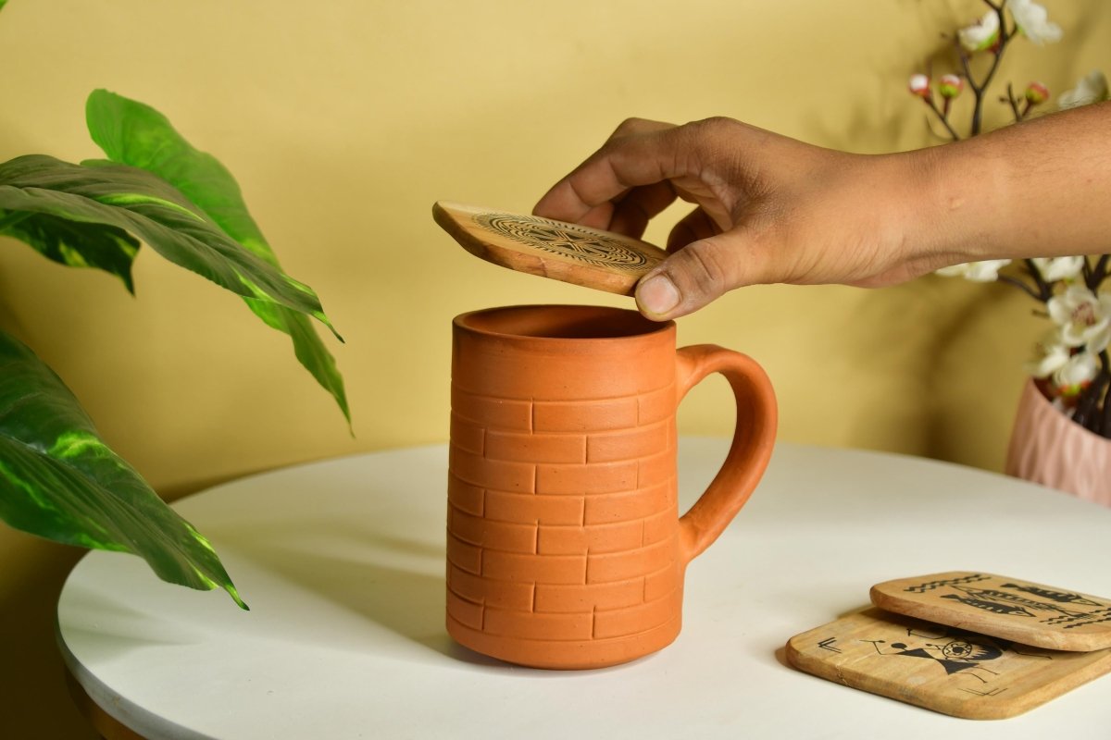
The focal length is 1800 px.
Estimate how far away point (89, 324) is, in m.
0.937
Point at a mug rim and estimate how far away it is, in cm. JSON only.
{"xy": [568, 307], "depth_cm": 71.6}
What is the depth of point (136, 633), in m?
0.698
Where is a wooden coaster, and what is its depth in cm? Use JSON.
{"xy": [550, 248], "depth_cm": 65.6}
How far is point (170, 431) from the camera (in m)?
0.966
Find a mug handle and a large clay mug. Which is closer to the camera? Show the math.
Mug handle: at (742, 446), depth ≈ 71.3 cm
Large clay mug: at (583, 479), depth ≈ 64.8 cm
Comparison: 64.8 < 71.3
Answer: large clay mug
